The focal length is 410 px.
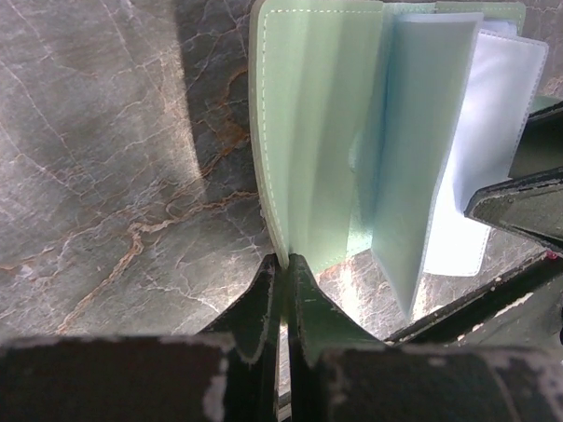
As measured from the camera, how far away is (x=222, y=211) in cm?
15.1

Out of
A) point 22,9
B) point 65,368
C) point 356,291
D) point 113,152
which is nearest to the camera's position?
point 65,368

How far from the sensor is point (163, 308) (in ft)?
0.50

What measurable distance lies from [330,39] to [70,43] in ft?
0.25

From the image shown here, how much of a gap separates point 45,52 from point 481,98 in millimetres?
140

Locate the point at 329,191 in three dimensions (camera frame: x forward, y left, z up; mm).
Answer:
(156, -19, 8)

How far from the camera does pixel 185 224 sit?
14.5 centimetres

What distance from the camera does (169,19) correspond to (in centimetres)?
12.0

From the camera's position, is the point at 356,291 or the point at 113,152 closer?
the point at 113,152

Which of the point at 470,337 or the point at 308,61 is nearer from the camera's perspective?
the point at 308,61

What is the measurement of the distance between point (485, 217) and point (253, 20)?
0.11 meters

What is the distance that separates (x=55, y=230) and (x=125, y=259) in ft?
0.08

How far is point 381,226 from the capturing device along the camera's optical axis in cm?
17.5

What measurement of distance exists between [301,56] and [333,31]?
0.02 meters

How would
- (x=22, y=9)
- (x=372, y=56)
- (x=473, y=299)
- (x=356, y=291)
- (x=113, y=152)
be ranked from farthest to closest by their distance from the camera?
(x=473, y=299), (x=356, y=291), (x=372, y=56), (x=113, y=152), (x=22, y=9)

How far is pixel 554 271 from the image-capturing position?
1.010 ft

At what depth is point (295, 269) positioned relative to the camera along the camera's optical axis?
0.405 feet

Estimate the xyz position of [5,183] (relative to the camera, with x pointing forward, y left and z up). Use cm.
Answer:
(11.5, 7.8, 0.8)

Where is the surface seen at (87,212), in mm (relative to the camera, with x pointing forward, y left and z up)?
(128, 61, -1)

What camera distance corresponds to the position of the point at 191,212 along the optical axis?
14.5 centimetres

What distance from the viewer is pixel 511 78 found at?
0.462 ft

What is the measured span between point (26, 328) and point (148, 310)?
38mm

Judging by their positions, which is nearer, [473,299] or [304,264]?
[304,264]
